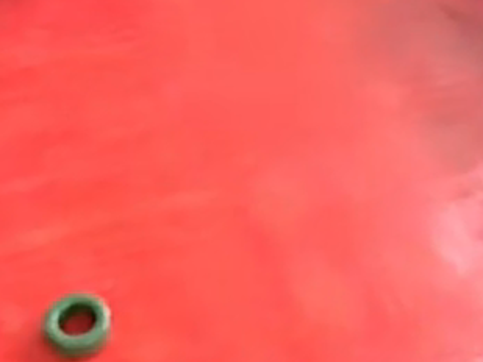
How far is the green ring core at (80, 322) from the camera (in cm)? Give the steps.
Opposite edges: (41, 327), (111, 327)
True size ~ 3.4 cm
Size in the image = 111 - 41 = 70 px
Focal length ~ 1110 px
Distance from the camera = focal length * true size / size in the image = 1110 * 3.4 / 70 = 53.9 cm
